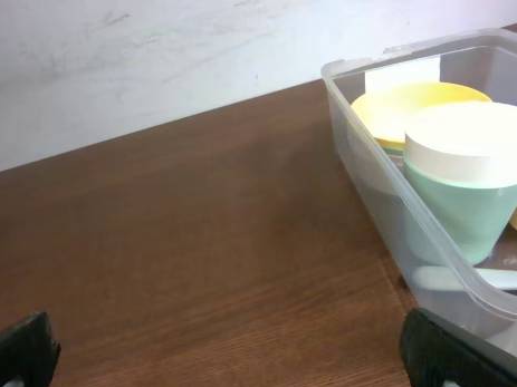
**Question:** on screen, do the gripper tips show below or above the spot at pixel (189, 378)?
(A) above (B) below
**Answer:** A

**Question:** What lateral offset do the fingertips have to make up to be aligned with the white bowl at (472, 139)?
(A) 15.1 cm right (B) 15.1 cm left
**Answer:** A

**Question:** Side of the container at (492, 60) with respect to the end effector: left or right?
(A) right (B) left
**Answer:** A

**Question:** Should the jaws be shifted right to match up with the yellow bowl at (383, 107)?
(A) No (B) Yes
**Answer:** B

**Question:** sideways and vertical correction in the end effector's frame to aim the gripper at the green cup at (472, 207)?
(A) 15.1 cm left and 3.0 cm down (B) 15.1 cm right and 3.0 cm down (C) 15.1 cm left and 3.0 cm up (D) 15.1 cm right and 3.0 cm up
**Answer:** B

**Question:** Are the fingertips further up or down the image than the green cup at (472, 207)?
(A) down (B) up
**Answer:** A

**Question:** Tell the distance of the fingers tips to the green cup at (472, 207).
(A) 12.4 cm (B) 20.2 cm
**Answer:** B

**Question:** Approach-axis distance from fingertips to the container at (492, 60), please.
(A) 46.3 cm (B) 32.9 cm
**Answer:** B

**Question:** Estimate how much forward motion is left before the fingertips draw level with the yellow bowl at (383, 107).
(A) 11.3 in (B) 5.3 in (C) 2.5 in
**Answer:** A

